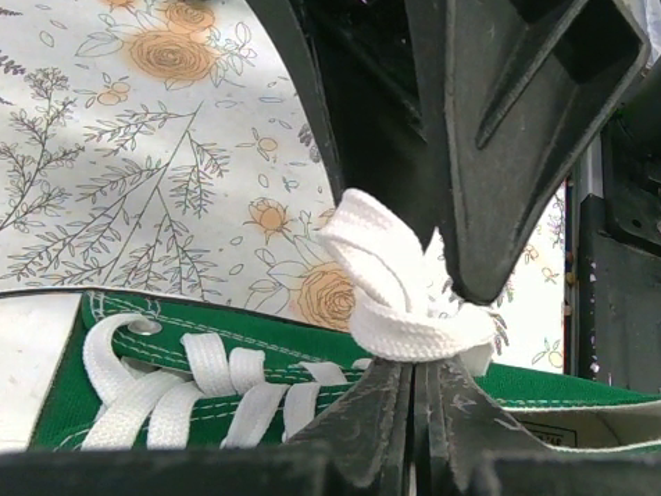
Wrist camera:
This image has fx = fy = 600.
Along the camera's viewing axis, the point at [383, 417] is 0.088m out.
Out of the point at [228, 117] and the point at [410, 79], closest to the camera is the point at [410, 79].
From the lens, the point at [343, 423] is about 0.087m away.
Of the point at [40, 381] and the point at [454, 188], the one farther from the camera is the point at [40, 381].
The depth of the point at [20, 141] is 0.285m.
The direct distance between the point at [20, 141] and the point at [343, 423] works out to 0.250m.
